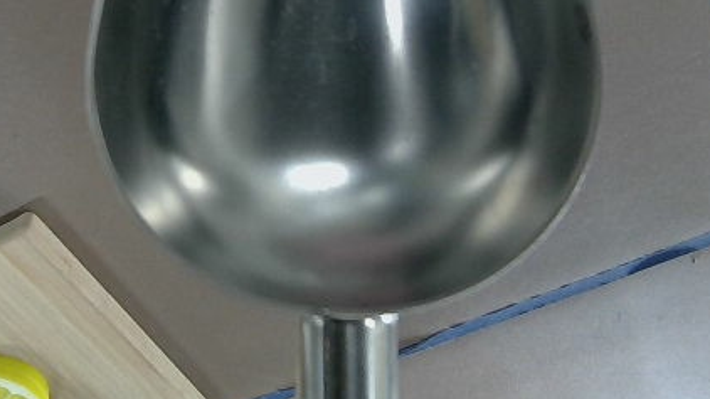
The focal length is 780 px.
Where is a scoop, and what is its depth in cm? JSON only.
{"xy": [347, 71], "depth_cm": 9.6}
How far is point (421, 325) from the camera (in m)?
0.47
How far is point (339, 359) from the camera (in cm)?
11.5
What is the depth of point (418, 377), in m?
0.49
